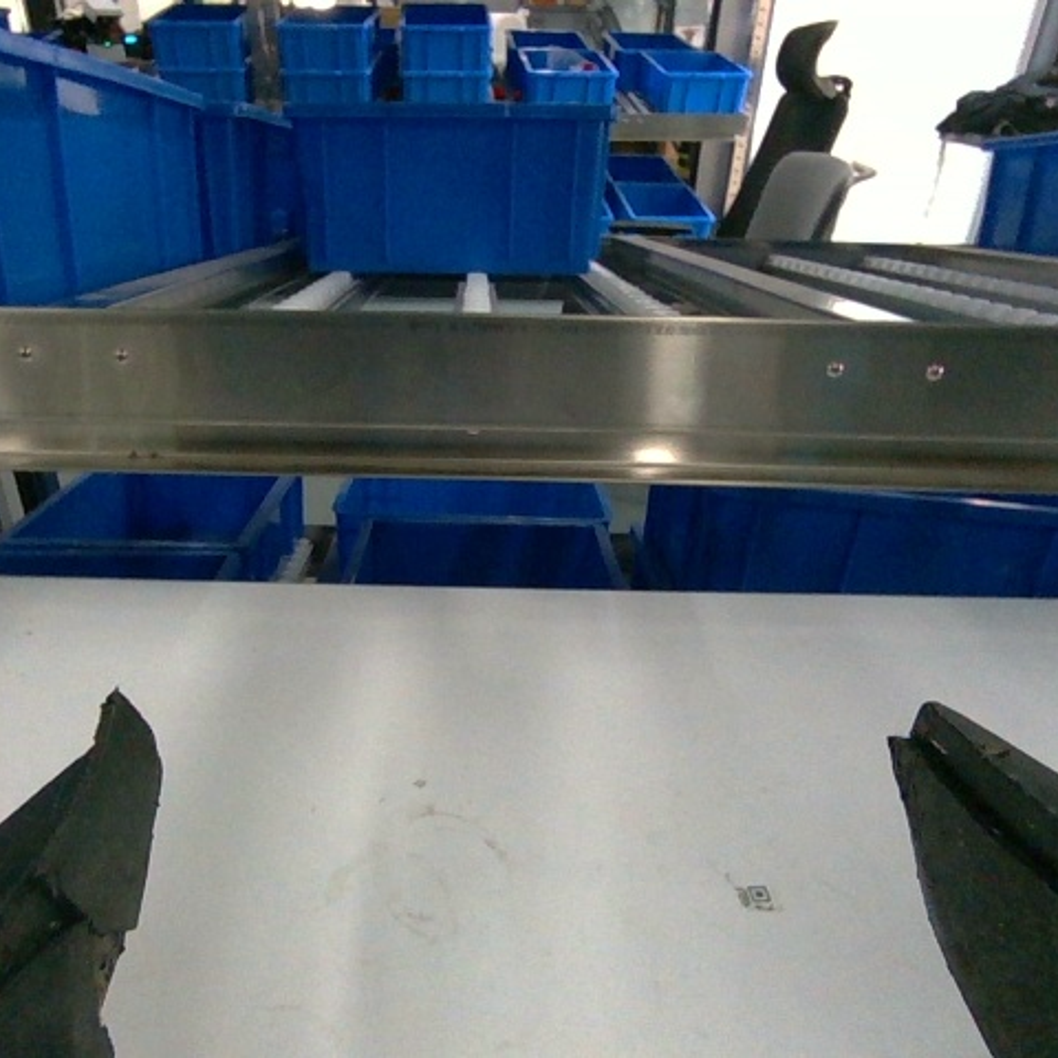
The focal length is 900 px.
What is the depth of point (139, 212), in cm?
75.3
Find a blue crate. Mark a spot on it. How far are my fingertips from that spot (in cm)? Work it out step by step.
Where the fingertips would meet: pixel (531, 750), depth ≈ 10.0 cm
Blue crate: pixel (393, 188), depth ≈ 92.7 cm
Forward = object depth − fingertip depth = 92.7 − 10.0 = 82.7 cm
Right of the fingertips ≈ -7.1 cm
Down from the fingertips ≈ -39.8 cm
Straight-line distance = √(forward² + right² + down²) = √(82.7² + (-7.1)² + (-39.8)²) = 92.1 cm
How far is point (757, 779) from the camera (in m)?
0.45
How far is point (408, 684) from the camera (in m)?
0.51
